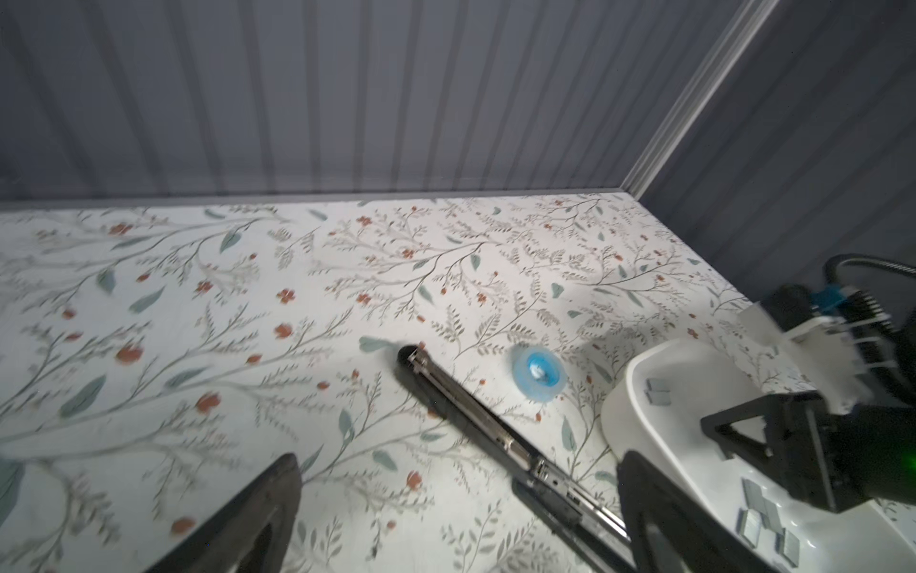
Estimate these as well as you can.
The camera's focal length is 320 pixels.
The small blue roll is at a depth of 0.341 meters.
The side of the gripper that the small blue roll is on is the right.
